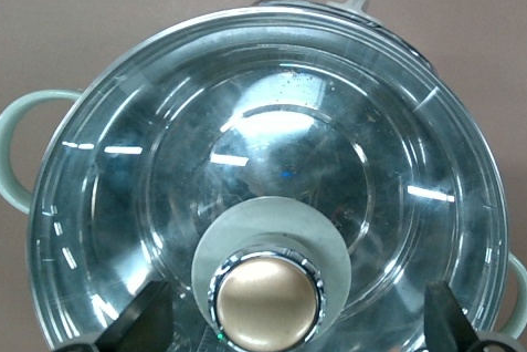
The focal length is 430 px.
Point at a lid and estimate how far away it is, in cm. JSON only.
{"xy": [304, 206], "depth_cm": 18.8}
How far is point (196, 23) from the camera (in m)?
0.208
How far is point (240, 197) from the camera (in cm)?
28.9
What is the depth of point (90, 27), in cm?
33.3
